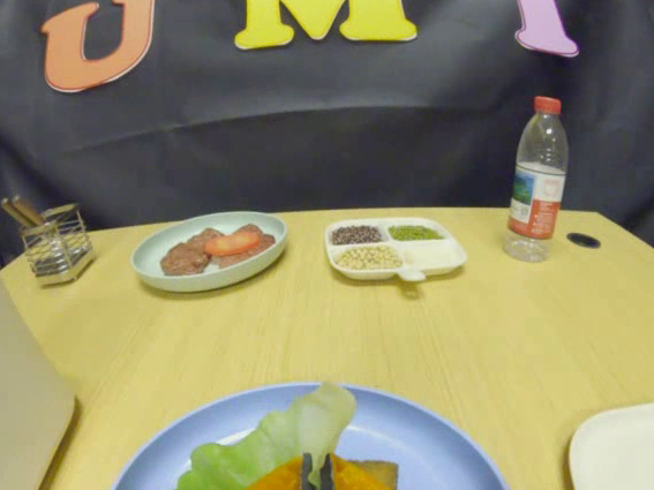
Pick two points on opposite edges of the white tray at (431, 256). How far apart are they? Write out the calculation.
Actual size ≈ 16.6 cm
Edge pixels: (325, 249), (463, 249)
Size in pixels = 463 - 325 = 138 px
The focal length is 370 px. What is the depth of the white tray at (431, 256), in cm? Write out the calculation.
Distance = focal length · actual size / size in pixels = 370 · 16.6 / 138 = 44.5 cm
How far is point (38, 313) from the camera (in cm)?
35.9
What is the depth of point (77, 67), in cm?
48.5
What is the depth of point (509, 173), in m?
0.698
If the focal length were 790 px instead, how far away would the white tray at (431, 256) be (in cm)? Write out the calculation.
Distance = focal length · actual size / size in pixels = 790 · 16.6 / 138 = 95.0 cm
